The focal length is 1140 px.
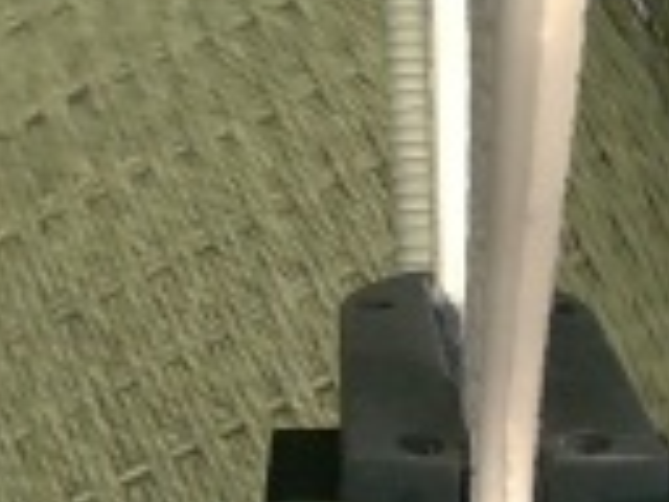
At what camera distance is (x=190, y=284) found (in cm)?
29.4

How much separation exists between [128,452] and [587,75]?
0.15 metres

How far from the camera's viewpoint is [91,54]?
313 millimetres

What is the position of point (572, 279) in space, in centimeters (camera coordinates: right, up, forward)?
(6.1, -0.8, 29.0)

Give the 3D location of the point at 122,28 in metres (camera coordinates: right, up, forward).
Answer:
(-0.056, 0.058, 0.315)

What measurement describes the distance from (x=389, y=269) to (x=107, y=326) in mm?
73

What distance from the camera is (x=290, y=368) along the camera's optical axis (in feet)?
0.94

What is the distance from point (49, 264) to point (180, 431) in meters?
0.06

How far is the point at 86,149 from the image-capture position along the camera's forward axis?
30.6cm

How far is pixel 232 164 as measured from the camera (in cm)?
30.3

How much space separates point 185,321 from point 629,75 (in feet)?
0.44

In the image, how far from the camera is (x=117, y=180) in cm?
30.3

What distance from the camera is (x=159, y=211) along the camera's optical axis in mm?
300

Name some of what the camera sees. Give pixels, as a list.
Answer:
- flat white hanger bar (509, 143)

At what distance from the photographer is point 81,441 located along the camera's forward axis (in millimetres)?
283
